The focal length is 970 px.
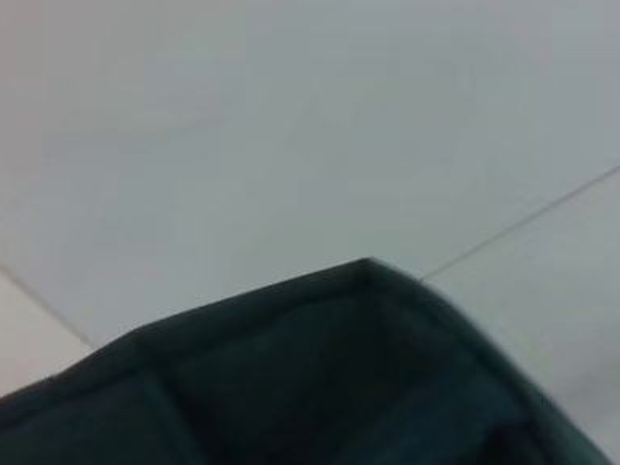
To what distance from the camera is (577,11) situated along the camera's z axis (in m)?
0.523

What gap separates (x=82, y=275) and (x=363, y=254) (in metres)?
0.180

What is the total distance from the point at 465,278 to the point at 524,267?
0.169 ft

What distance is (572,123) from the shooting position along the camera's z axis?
1.968 ft

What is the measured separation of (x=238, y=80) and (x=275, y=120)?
0.038m

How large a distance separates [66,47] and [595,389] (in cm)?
68.6

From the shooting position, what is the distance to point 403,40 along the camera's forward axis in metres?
0.491

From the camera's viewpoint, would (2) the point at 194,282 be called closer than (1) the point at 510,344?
Yes

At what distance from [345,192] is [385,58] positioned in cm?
9.9

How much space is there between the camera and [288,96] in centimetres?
49.3

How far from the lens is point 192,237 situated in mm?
549

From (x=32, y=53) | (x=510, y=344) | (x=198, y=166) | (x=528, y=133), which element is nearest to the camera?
(x=32, y=53)

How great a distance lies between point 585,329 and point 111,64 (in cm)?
53.4

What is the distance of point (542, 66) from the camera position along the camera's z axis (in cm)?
54.6

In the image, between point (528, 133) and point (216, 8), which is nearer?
point (216, 8)

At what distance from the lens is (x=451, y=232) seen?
0.640 meters

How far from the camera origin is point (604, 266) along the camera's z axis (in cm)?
75.9

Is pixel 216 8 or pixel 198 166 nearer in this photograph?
pixel 216 8

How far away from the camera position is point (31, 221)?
497 millimetres

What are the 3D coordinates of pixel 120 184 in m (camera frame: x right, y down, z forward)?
(-0.096, -0.024, 0.499)

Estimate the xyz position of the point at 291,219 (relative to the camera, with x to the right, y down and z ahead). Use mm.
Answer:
(-11, -7, 569)

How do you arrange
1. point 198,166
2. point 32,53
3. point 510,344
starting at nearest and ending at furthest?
point 32,53 → point 198,166 → point 510,344

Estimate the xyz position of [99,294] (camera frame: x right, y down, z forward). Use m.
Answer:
(-0.119, 0.036, 0.557)
